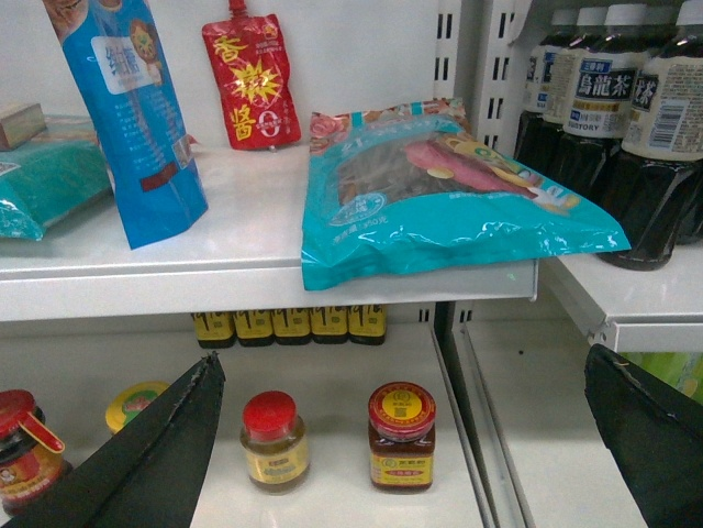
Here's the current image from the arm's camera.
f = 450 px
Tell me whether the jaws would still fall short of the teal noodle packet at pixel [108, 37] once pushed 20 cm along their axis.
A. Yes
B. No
A
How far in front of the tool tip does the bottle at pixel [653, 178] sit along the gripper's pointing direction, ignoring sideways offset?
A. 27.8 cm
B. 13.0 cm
A
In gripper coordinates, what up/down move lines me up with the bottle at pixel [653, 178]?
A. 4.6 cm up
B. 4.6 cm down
B
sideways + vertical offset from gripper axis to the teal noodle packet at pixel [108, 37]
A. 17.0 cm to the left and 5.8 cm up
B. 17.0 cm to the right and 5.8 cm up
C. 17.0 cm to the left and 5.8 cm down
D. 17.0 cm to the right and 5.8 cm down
A
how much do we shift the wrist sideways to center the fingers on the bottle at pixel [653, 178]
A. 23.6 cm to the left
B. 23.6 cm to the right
B
